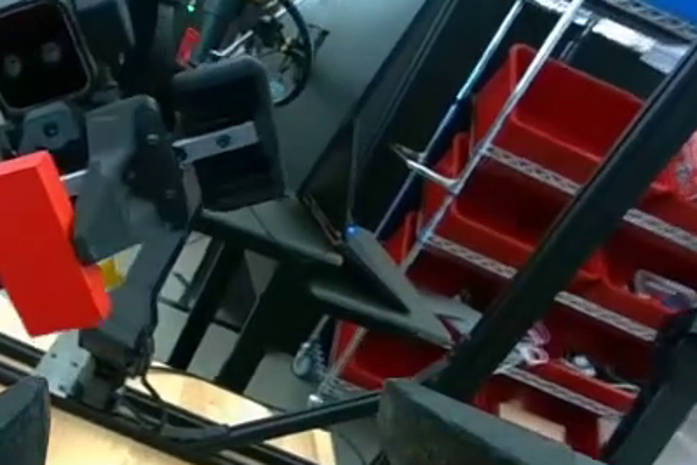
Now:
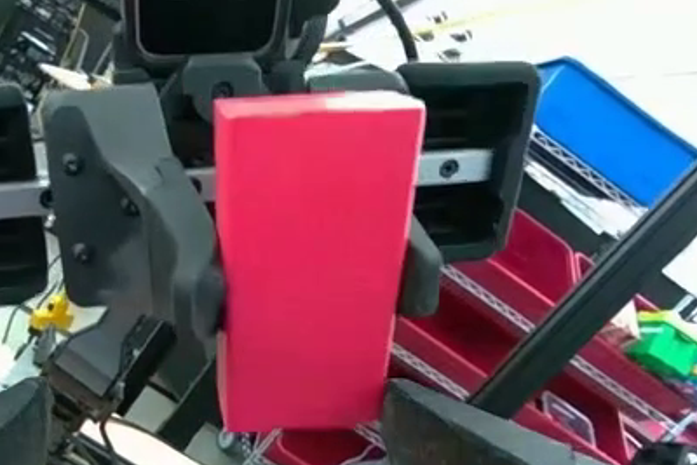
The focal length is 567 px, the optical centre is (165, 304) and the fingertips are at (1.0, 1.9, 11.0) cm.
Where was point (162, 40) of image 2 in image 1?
[17, 99]
